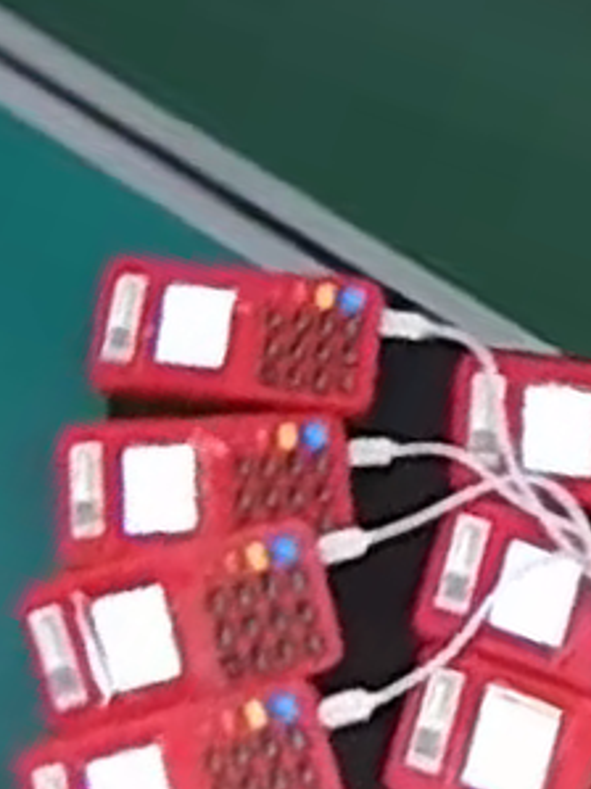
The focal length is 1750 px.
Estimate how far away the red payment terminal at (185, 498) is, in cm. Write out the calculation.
Endpoints: (53, 498), (347, 457)
True size ≈ 12.5 cm
Size in pixels = sqrt((347 - 53)^2 + (498 - 457)^2) = 297 px
Depth = focal length * true size / size in pixels = 1750 * 12.5 / 297 = 73.7 cm
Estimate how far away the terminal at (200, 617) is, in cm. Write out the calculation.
Endpoints: (28, 653), (332, 597)
True size ≈ 12.4 cm
Size in pixels = sqrt((332 - 28)^2 + (653 - 597)^2) = 309 px
Depth = focal length * true size / size in pixels = 1750 * 12.4 / 309 = 70.2 cm
